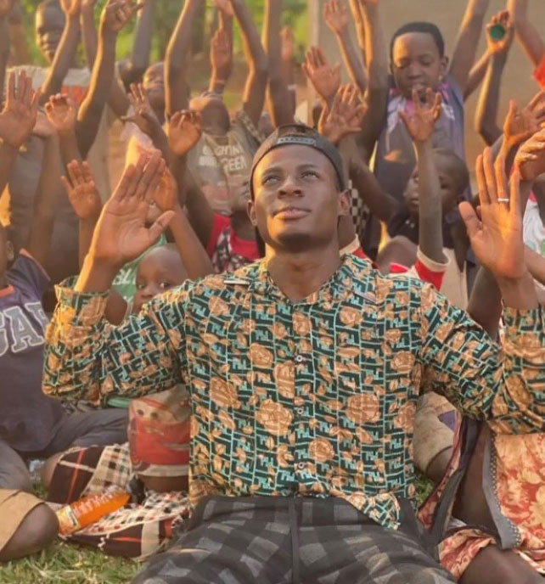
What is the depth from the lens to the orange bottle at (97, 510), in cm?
287.5
